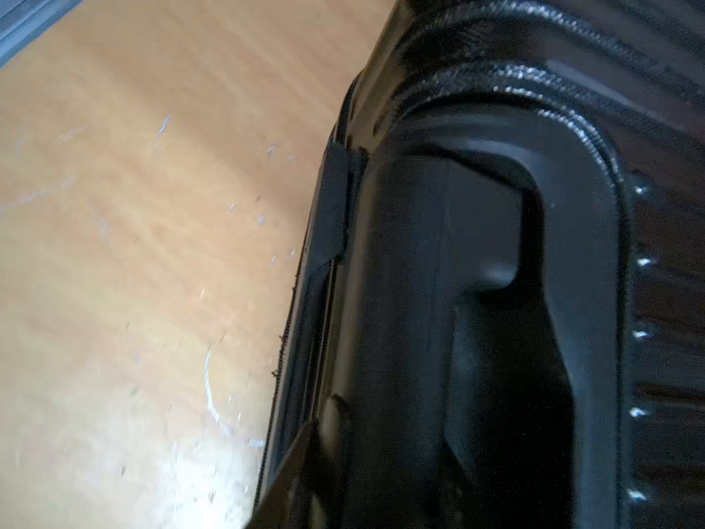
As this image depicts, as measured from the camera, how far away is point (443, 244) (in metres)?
0.077

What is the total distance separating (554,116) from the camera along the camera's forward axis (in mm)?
79

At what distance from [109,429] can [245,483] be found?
0.109 m

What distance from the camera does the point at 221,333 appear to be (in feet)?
0.808

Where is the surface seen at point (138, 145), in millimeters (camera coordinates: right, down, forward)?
(-173, -90, 241)

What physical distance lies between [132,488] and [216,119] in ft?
0.917

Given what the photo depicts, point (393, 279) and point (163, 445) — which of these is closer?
point (393, 279)

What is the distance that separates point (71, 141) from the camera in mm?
229

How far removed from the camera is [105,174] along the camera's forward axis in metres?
0.233

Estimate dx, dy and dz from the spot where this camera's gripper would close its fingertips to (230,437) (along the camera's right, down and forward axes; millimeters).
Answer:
(-101, 81, 147)

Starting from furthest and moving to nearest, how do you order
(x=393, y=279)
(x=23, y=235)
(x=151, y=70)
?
1. (x=151, y=70)
2. (x=23, y=235)
3. (x=393, y=279)

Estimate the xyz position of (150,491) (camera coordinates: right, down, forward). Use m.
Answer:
(-0.151, 0.159, 0.224)

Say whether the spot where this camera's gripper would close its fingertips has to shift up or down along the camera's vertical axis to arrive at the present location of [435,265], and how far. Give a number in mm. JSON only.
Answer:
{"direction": "up", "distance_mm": 50}

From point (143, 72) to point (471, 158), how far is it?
292 millimetres

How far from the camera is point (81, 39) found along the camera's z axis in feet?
0.780

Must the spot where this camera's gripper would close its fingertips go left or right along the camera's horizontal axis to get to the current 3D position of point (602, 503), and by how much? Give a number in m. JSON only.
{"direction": "right", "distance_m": 0.063}

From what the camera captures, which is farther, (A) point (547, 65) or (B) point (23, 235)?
(B) point (23, 235)

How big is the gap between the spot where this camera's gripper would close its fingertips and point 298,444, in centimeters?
2.2

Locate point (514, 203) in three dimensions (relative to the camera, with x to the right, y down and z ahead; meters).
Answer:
(0.046, -0.016, 0.082)

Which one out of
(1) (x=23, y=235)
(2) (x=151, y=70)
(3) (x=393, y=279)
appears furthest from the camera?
(2) (x=151, y=70)

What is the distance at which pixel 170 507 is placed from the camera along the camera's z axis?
22.7cm

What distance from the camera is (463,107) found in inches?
3.12

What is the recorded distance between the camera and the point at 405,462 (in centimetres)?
6.9

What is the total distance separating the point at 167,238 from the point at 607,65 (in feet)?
0.903

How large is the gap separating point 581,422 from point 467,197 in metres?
0.064

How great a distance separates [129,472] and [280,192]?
233 millimetres
